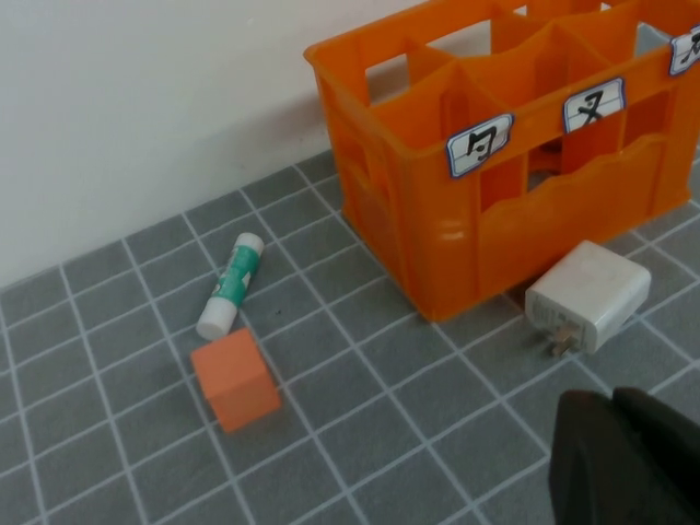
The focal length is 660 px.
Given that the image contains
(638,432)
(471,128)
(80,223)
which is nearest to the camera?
(638,432)

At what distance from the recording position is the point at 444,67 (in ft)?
1.248

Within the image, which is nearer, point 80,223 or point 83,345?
point 83,345

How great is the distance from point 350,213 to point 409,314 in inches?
3.79

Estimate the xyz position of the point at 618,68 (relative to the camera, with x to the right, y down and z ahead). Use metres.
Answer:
(0.138, -0.103, 0.339)

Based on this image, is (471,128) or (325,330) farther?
(325,330)

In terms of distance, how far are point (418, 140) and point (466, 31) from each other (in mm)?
179

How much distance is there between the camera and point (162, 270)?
1.609ft

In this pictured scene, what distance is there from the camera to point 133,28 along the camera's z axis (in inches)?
17.15

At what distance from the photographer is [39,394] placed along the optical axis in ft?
1.391

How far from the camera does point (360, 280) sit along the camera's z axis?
447 mm

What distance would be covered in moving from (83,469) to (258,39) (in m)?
0.311

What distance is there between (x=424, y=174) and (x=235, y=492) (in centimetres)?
19.3

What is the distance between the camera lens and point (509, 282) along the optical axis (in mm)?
406

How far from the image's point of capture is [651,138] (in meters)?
0.383

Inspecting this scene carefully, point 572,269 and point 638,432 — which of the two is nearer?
point 638,432

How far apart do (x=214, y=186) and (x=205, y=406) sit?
0.705 ft

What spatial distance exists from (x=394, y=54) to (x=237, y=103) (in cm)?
13.4

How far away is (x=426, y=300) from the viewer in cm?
39.8

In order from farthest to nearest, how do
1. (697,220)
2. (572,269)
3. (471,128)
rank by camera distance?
(697,220), (572,269), (471,128)

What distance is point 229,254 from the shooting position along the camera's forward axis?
491mm

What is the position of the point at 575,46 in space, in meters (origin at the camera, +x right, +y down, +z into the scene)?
(0.140, -0.137, 0.406)

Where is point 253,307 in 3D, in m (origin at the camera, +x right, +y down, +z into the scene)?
(-0.063, 0.025, 0.447)
